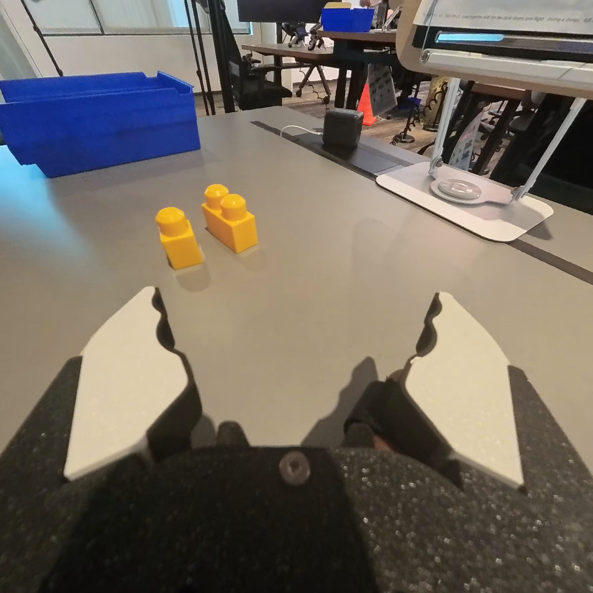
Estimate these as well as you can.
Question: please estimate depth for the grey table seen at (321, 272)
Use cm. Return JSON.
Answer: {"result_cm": 27.3}

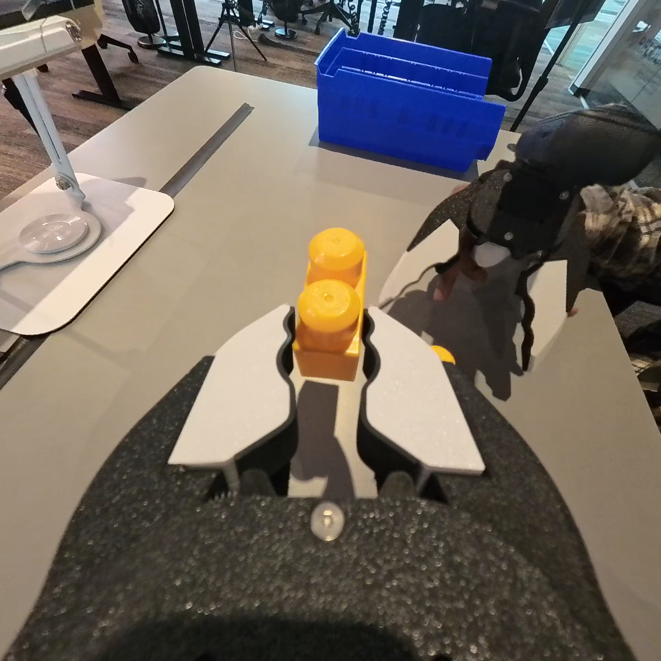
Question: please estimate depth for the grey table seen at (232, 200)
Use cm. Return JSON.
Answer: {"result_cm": 38.0}

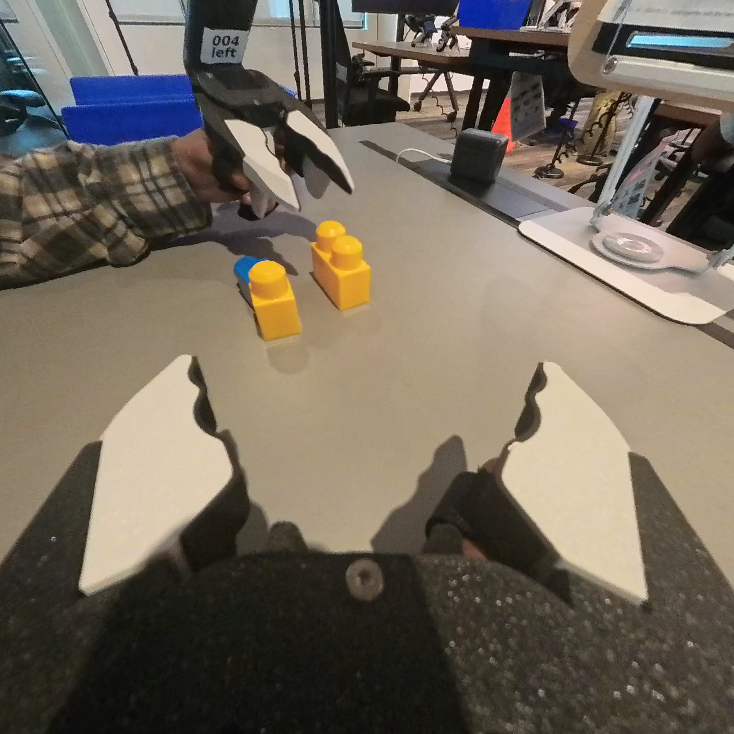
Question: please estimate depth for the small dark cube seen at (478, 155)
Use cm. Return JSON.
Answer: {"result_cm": 49.2}

